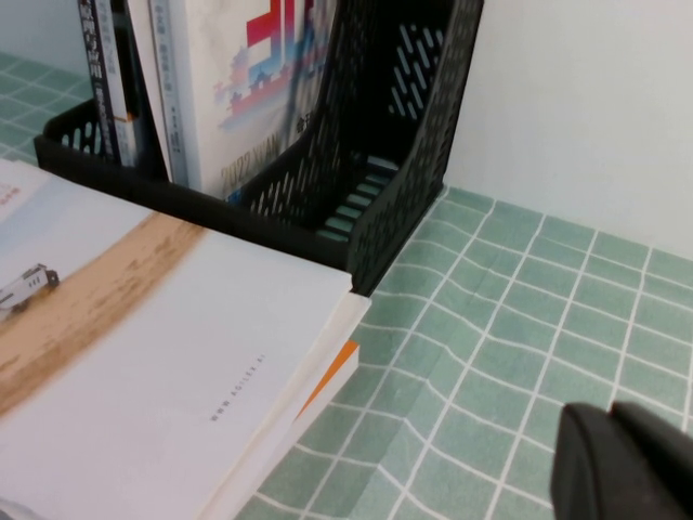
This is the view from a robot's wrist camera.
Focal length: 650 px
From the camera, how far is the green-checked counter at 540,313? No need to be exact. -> 20 inches.
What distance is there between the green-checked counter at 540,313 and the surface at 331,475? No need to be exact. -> 9 inches.
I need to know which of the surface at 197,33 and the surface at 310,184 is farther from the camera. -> The surface at 310,184.
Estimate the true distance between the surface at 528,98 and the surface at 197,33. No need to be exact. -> 12 inches.
